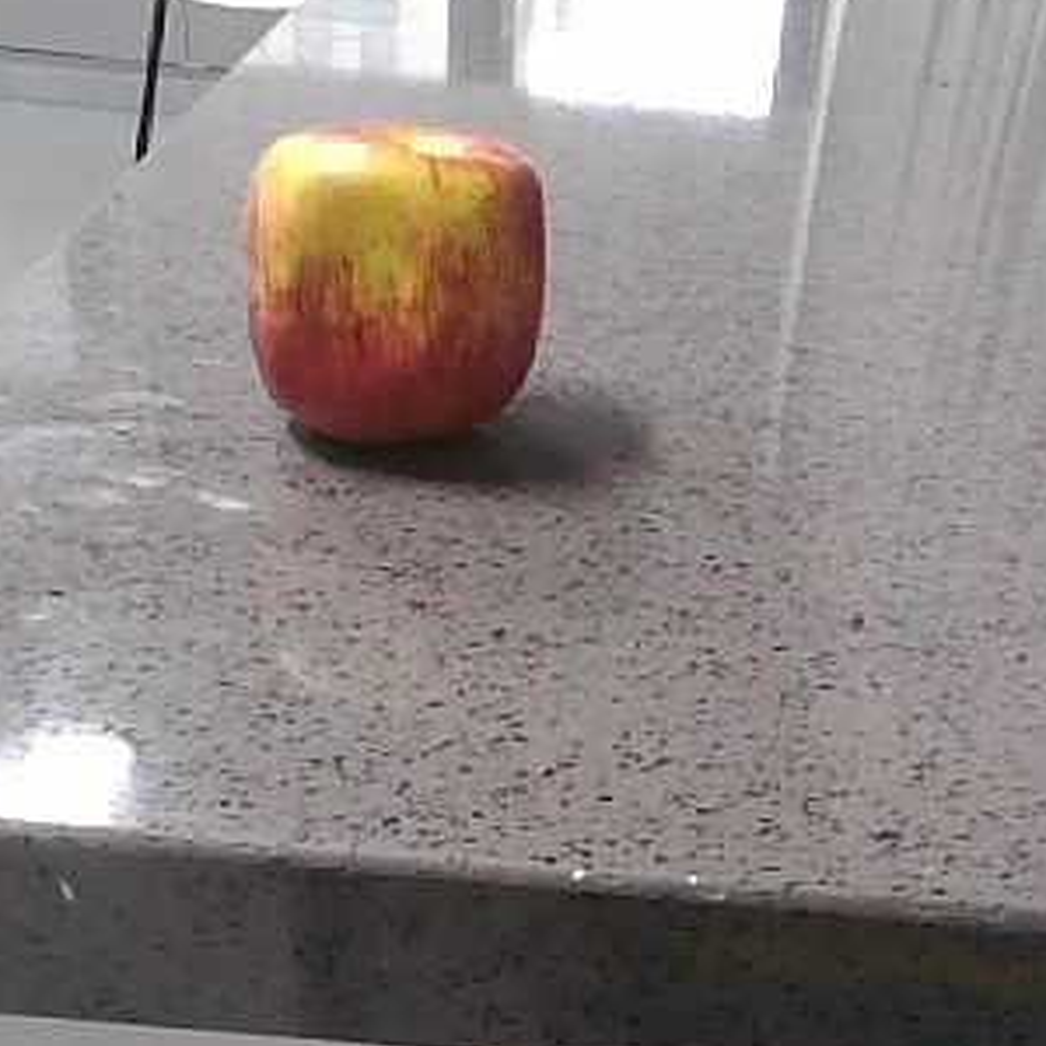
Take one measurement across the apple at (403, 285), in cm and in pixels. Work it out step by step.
Real span: about 6.4 cm
Endpoints: (250, 285), (543, 285)
Span in the image = 543 - 250 = 293 px
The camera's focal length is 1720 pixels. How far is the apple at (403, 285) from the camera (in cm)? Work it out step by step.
Distance = focal length * real span / span in the image = 1720 * 6.4 / 293 = 37.6 cm
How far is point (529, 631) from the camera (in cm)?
33.8
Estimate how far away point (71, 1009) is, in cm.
28.7
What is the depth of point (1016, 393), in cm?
47.2
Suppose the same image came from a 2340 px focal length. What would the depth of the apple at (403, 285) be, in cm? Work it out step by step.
Distance = focal length * real span / span in the image = 2340 * 6.4 / 293 = 51.1 cm
